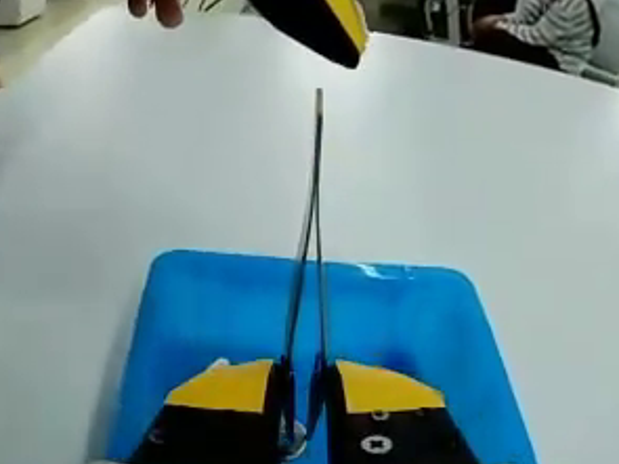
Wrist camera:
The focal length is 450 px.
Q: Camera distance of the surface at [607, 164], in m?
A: Roughly 0.401 meters.
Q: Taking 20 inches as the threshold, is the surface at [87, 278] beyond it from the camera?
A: No.
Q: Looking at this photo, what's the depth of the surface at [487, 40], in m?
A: Roughly 1.859 meters.
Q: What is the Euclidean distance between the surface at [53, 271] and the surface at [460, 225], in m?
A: Roughly 0.247 meters.
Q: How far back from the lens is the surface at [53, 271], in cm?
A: Roughly 20.0 centimeters.
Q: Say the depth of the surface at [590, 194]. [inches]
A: Roughly 13.6 inches.
